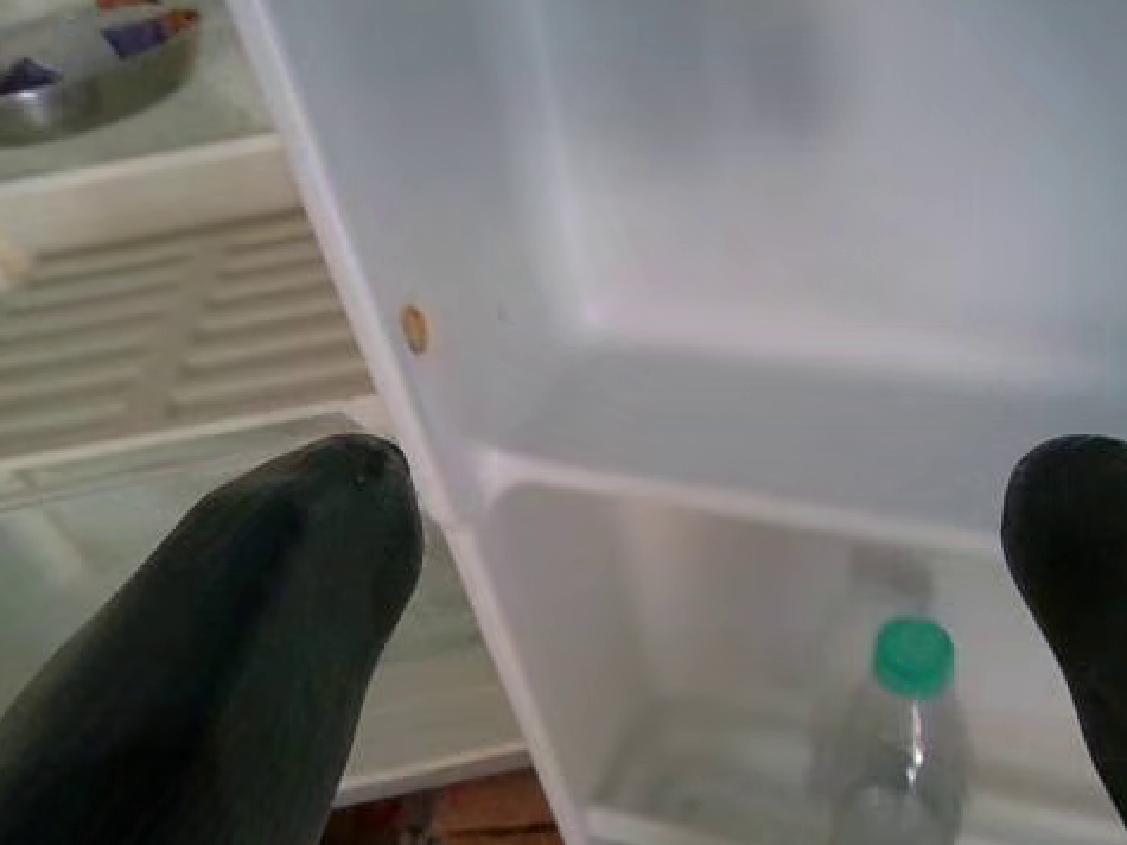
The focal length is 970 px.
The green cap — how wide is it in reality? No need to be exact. 3 cm
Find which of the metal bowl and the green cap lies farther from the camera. the metal bowl
